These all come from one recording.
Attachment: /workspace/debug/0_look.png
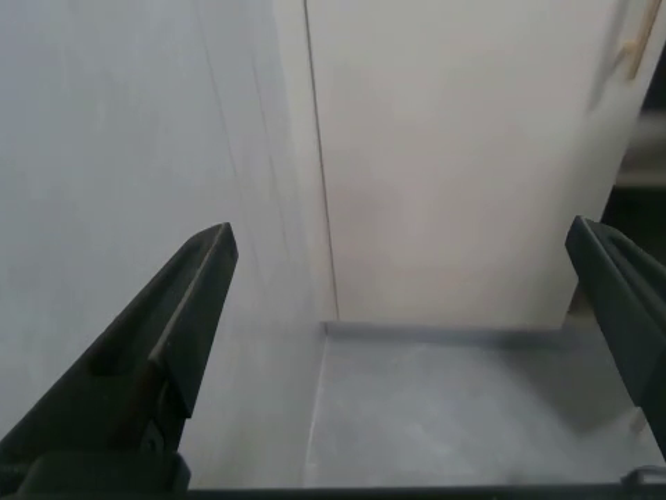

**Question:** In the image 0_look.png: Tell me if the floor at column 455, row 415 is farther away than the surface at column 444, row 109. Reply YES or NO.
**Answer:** YES.

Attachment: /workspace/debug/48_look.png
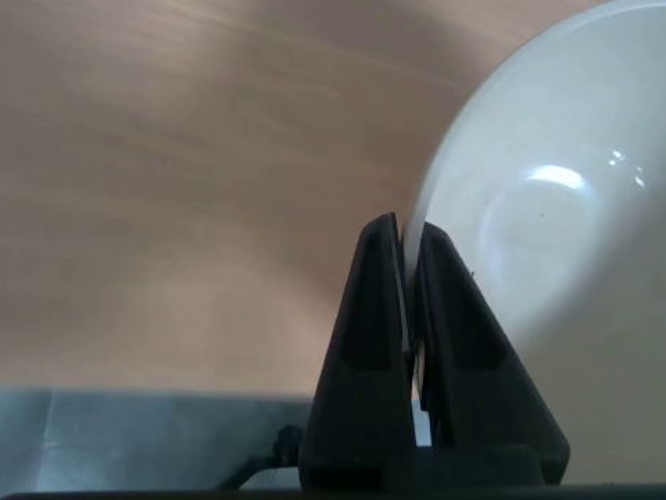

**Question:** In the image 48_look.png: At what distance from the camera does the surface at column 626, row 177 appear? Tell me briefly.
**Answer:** Close to 15.1 centimetres.

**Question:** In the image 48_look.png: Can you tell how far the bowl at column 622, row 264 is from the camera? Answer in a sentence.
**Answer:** It's 15.8 centimetres away.

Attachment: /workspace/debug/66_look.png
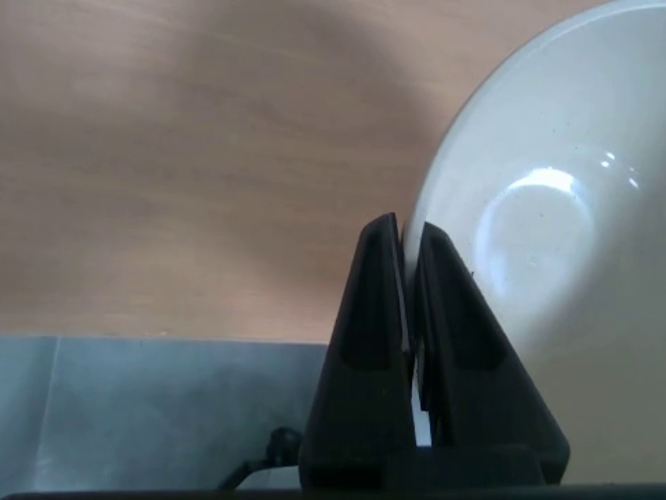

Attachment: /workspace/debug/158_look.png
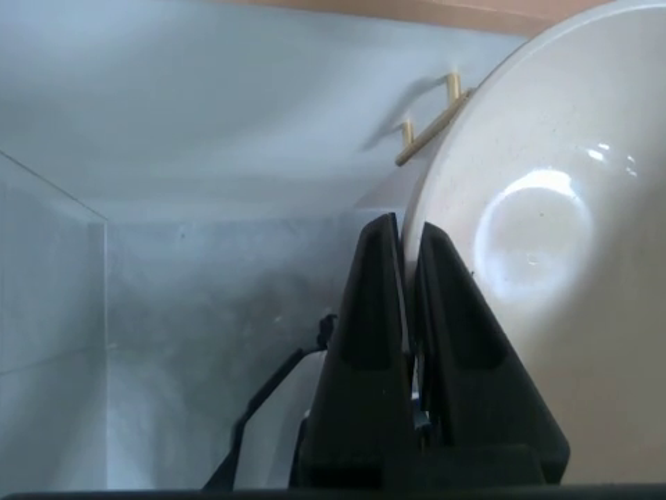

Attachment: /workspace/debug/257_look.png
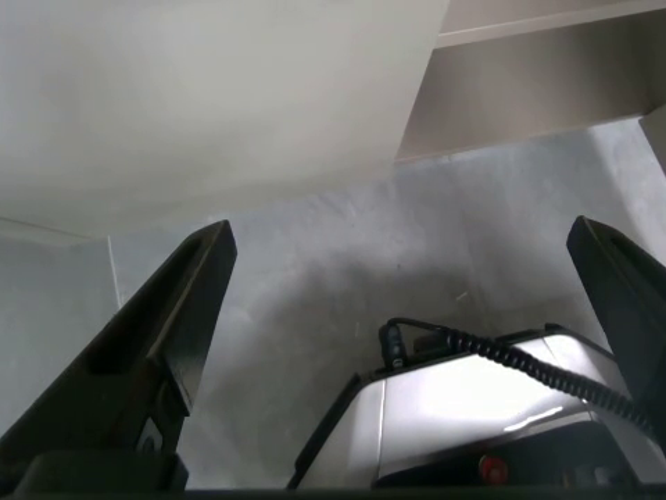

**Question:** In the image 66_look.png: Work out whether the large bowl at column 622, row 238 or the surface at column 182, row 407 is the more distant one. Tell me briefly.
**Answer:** The surface at column 182, row 407, by depth.

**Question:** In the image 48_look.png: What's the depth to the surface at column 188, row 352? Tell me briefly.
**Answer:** Somewhere near 14.6 centimetres.

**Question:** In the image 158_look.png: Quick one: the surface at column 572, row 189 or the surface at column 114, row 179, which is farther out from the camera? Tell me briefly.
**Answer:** the surface at column 114, row 179

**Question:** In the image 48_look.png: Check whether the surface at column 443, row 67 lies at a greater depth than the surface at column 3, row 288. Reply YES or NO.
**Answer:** YES.

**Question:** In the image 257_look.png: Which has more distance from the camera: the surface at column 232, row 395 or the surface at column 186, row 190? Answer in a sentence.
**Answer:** The more distant is the surface at column 232, row 395.

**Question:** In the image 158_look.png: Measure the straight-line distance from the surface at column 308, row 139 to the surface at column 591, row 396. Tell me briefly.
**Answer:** Around 32.1 centimetres, point to point.

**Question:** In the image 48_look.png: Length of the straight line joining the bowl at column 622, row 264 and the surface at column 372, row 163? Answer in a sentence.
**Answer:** It's about 10.2 centimetres.

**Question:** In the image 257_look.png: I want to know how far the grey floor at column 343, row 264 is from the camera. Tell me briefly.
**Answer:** Approximately 70.9 centimetres.

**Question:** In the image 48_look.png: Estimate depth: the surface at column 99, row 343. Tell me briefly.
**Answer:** Close to 14.0 centimetres.

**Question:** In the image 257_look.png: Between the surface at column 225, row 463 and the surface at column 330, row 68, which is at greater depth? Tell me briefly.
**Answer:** Looks like the surface at column 225, row 463.

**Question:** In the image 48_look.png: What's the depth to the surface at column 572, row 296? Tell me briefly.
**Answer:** Around 16.0 centimetres.

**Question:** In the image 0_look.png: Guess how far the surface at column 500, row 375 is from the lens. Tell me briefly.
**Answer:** About 82.4 centimetres from the camera.

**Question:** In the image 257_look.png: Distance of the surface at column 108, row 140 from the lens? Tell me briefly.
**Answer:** About 33.2 centimetres.

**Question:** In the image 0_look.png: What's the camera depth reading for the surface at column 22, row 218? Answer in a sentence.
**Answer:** Its depth is about 17.1 centimetres.

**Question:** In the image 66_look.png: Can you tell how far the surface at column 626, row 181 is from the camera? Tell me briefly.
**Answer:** 15.3 centimetres or so.

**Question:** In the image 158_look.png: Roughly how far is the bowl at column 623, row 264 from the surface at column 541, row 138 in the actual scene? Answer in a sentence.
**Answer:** They're about 6.2 centimetres apart.

